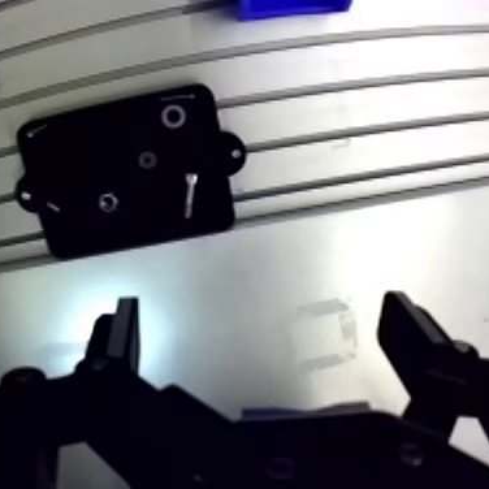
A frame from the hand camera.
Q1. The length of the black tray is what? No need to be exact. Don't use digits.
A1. two hundred forty-five millimetres

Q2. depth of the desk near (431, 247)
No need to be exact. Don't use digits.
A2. five hundred twenty-five millimetres

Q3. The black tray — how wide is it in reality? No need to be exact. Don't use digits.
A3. one hundred fifty-two millimetres

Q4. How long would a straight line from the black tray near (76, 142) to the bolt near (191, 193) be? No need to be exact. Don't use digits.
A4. one hundred twenty-eight millimetres

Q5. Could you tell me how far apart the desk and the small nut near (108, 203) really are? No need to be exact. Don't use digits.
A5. three hundred sixty-nine millimetres

